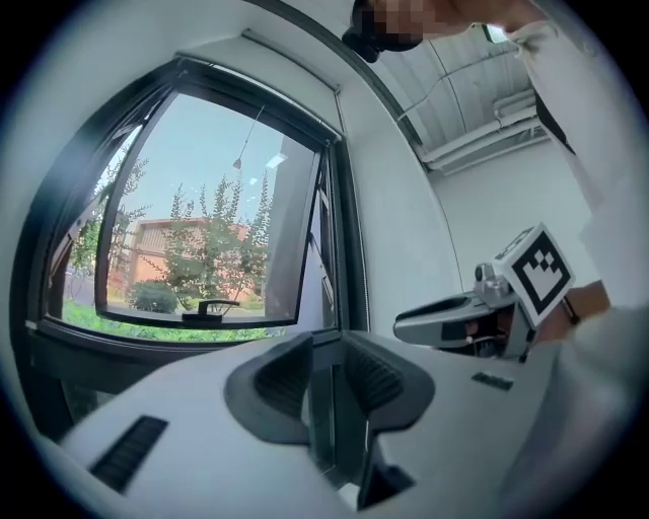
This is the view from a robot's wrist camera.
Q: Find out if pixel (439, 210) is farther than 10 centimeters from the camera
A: yes
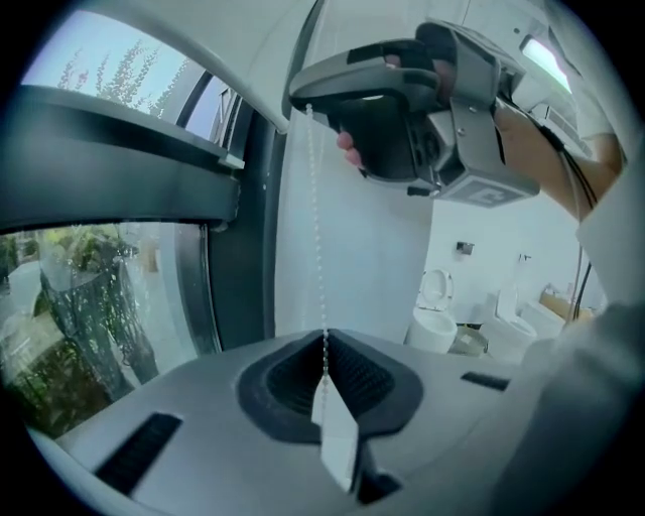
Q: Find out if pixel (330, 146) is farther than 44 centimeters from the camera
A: no
